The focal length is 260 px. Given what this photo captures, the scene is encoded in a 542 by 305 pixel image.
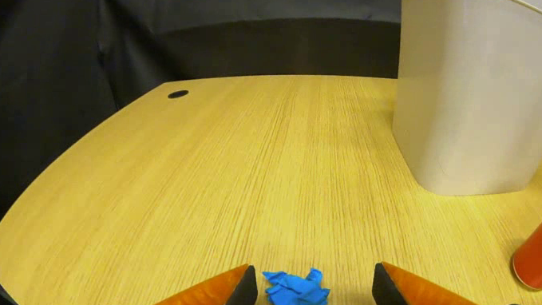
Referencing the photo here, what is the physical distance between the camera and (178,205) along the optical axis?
0.249 m

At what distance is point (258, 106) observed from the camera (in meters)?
0.458

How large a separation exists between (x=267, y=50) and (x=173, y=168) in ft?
1.625

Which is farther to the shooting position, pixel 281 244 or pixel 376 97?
pixel 376 97

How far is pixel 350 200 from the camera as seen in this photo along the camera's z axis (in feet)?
0.764

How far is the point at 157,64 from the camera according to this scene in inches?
28.98

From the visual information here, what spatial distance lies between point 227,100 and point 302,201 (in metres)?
0.335

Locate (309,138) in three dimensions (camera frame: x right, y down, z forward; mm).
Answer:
(51, -22, 342)

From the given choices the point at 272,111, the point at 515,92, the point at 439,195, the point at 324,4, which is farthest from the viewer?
the point at 324,4

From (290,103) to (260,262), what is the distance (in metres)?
0.343

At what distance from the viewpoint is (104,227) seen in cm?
22.2

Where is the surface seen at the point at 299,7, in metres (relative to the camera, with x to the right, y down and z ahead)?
(0.056, -0.445, 0.585)

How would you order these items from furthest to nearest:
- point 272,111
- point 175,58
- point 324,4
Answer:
point 175,58
point 324,4
point 272,111

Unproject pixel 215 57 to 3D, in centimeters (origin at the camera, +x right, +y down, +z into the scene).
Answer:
(-17.2, -31.7, 69.6)

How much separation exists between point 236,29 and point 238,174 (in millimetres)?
554

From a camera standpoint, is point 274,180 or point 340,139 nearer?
point 274,180

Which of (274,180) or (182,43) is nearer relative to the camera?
(274,180)

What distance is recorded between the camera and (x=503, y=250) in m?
0.142

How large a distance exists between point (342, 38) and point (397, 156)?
0.448 metres

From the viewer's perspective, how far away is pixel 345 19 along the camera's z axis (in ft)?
1.791

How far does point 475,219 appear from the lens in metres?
0.182

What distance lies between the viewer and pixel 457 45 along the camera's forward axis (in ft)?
0.485

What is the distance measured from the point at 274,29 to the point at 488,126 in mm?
599
